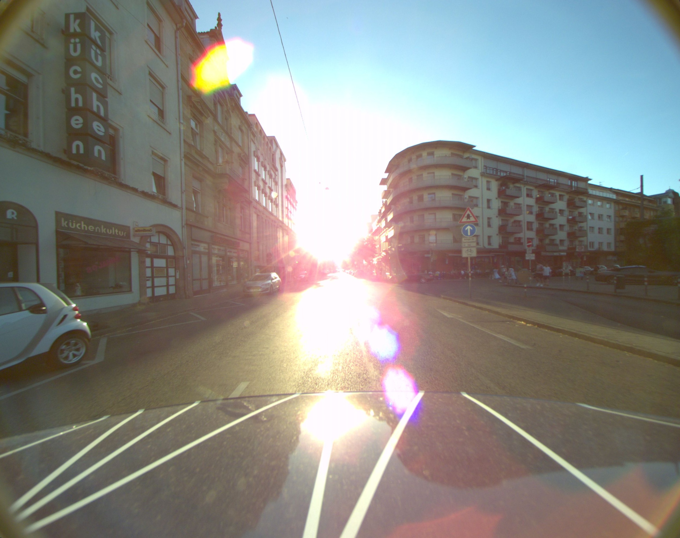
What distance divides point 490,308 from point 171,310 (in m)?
13.4

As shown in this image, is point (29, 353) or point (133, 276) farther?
point (133, 276)

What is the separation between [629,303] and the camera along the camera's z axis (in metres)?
10.2

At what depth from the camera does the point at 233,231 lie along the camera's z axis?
811 inches

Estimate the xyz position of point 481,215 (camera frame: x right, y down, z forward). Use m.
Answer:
(20.60, -8.23, 35.13)

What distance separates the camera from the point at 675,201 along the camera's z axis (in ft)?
225

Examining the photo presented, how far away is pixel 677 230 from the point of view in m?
17.8

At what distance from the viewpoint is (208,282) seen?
54.4 ft

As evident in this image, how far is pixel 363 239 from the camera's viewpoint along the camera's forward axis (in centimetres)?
5174

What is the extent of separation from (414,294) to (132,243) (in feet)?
49.1

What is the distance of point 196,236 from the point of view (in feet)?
49.6

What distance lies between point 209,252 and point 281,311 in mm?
10093

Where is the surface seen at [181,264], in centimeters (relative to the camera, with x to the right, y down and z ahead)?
(-916, -43, 1366)

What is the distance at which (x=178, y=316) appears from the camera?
956 cm

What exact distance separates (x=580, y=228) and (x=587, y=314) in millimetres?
56748

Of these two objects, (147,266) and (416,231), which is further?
(416,231)

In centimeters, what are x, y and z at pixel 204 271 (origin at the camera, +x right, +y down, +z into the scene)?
(-929, 1, 1621)

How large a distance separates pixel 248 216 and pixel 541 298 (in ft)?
77.6

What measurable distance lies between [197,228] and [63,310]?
39.1ft

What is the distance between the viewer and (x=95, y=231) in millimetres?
8944

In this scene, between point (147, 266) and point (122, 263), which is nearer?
point (122, 263)

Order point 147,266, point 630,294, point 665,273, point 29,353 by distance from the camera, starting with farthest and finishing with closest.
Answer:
point 665,273
point 630,294
point 147,266
point 29,353

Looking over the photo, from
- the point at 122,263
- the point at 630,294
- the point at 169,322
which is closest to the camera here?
the point at 169,322
